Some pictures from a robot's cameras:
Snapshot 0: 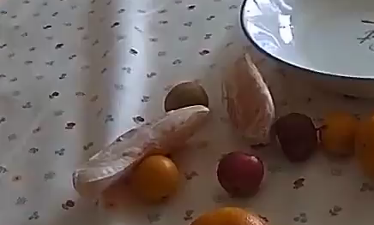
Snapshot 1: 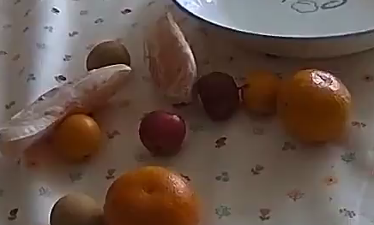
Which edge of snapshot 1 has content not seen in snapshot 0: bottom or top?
bottom

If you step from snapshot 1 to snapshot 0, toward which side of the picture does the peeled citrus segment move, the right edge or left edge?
right edge

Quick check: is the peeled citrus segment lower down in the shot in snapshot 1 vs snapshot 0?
no

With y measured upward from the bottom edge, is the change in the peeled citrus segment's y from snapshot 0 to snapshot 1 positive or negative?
positive

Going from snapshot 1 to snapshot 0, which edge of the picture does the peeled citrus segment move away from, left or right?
left

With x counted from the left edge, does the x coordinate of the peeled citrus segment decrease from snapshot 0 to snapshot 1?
yes

